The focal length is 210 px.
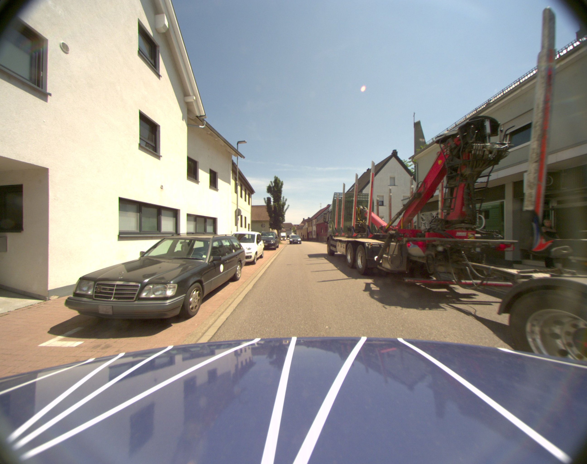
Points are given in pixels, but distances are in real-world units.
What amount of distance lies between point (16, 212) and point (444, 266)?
8.26 m

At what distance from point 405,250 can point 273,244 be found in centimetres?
1356

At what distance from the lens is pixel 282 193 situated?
3012 cm

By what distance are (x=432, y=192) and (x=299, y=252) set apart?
39.4ft

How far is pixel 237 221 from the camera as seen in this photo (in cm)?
1519

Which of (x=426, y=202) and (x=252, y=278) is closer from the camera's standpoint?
(x=426, y=202)

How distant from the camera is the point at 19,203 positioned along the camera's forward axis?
4.16 m

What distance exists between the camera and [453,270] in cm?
404

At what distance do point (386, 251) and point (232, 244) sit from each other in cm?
460

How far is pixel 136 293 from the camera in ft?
10.1

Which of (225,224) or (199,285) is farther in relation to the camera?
(225,224)

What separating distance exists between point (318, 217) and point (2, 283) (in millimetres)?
54561

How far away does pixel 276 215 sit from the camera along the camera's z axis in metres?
29.6

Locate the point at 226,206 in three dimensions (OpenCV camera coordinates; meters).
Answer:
(-4.69, -1.90, 14.12)

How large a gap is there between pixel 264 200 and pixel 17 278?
1058 inches

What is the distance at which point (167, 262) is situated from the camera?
520cm

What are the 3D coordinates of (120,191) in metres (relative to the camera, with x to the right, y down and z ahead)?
(-4.94, -1.21, 5.85)

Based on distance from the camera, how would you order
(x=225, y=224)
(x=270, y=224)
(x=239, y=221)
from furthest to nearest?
(x=270, y=224) > (x=239, y=221) > (x=225, y=224)

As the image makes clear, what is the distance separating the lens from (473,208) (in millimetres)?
4440

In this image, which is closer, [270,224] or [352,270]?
[352,270]

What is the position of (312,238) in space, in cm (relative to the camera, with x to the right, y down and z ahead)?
(550, 125, 6278)

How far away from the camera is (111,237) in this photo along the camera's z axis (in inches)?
220

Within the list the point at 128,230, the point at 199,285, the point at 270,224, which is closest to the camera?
the point at 199,285
